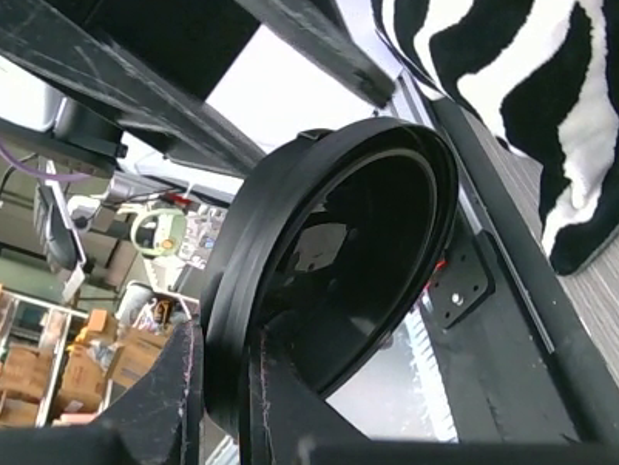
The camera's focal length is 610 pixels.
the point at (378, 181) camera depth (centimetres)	16.4
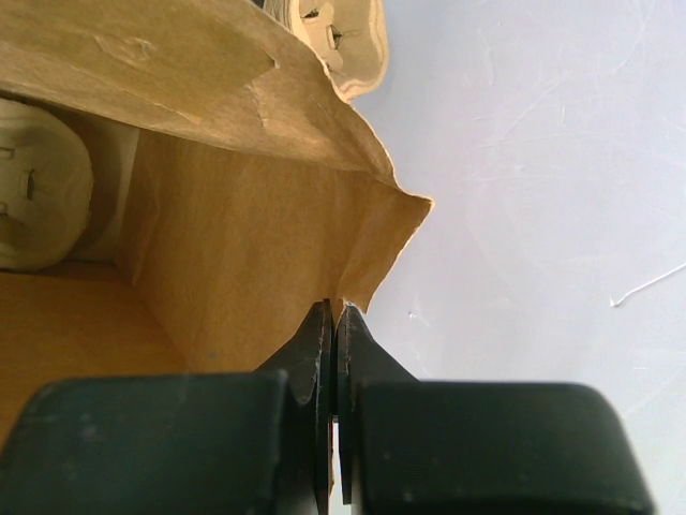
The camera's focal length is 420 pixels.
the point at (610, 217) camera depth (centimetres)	30.5
